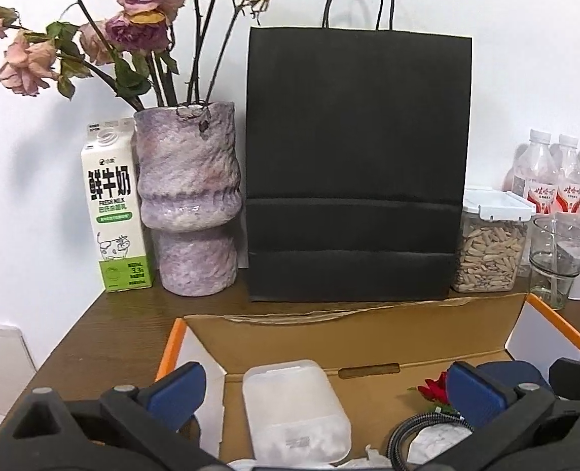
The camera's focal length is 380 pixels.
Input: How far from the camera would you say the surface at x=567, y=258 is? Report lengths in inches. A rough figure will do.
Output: Around 17 inches.
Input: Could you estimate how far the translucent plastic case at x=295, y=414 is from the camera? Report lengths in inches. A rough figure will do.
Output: I'd say 9 inches.
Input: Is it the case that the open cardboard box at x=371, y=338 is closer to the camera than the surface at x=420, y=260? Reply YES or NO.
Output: YES
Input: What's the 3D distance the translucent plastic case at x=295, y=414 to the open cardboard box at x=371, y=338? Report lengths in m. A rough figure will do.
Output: ~0.12 meters
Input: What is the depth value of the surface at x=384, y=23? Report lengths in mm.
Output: Its depth is about 459 millimeters.
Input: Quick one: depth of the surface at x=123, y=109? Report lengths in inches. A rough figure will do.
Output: Its depth is about 21 inches.
